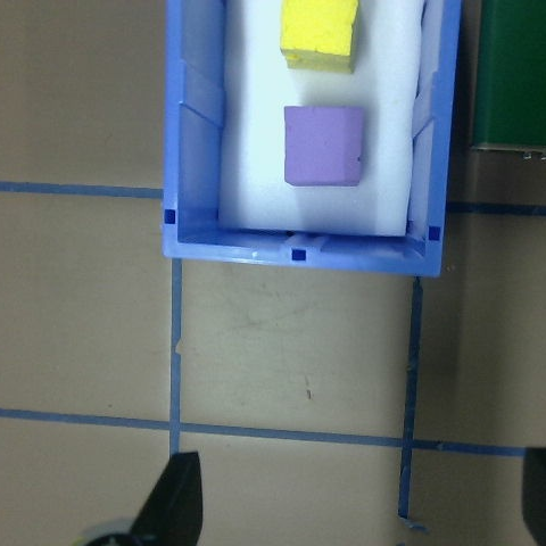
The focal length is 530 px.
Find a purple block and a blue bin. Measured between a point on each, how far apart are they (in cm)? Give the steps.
Purple block: pixel (322, 133), depth ≈ 46.1 cm
Blue bin: pixel (193, 233), depth ≈ 46.7 cm
Offset in the image plane ≈ 14.4 cm
Depth offset = 46.7 − 46.1 = 0.6 cm
Total distance = √(offset in the image plane² + depth offset²) = √(14.4² + 0.6²) = 14.4 cm
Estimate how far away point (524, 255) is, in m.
0.555
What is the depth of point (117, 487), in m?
0.648
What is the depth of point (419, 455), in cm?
60.6
